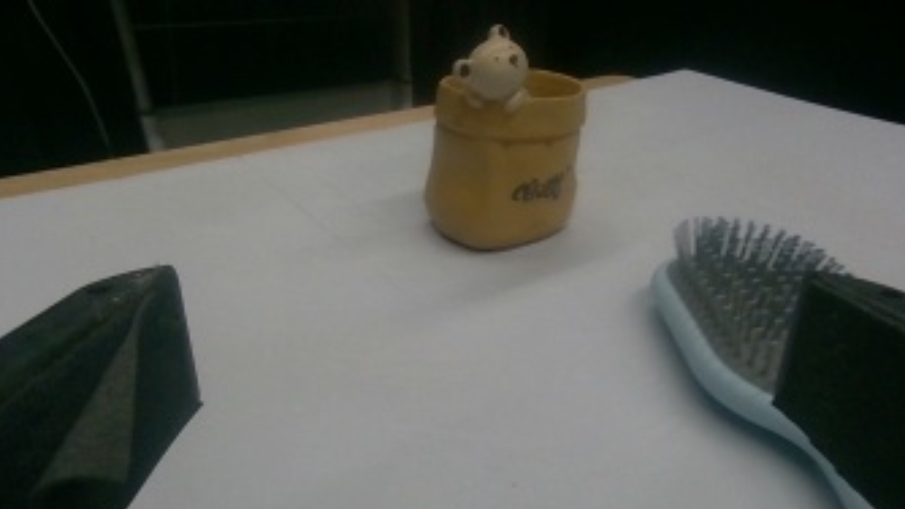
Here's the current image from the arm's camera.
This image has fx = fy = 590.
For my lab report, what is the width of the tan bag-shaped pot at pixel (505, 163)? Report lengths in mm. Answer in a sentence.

The width across the tan bag-shaped pot at pixel (505, 163) works out to 74 mm.

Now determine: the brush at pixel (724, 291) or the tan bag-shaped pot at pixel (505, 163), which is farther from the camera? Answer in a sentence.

Between the brush at pixel (724, 291) and the tan bag-shaped pot at pixel (505, 163), the more distant from the lens is the tan bag-shaped pot.

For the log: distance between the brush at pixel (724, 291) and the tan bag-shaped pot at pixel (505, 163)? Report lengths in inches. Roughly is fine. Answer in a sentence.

As the crow flies, the brush at pixel (724, 291) to the tan bag-shaped pot at pixel (505, 163) is 5 in.

